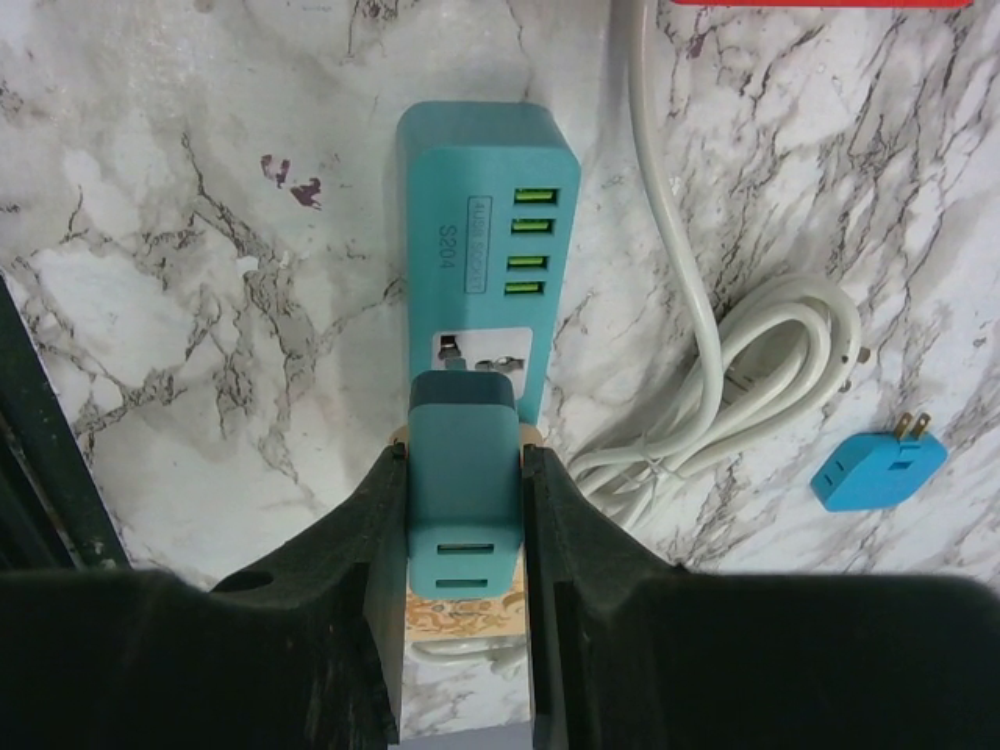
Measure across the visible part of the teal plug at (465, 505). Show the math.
Physical span ~ 5.6 cm
Endpoints: (465, 372), (465, 599)
Span in pixels = 599 - 372 = 227 px
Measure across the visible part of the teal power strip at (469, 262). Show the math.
Physical span ~ 4.9 cm
Endpoints: (407, 262), (566, 262)
Span in pixels = 566 - 407 = 159 px
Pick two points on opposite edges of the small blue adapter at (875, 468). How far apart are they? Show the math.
Physical span ~ 7.1 cm
Endpoints: (821, 501), (931, 436)
Span in pixels = sqrt((931 - 821)**2 + (501 - 436)**2) = 128 px
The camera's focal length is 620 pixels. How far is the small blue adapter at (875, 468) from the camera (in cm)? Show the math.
Distance from the camera = focal length * physical span / span in pixels = 620 * 7.1 / 128 = 34.4 cm
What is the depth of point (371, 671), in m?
0.079
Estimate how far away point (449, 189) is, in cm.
16.6
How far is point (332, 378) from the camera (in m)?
0.244
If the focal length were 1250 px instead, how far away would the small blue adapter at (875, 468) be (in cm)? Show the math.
Distance from the camera = focal length * physical span / span in pixels = 1250 * 7.1 / 128 = 69.3 cm
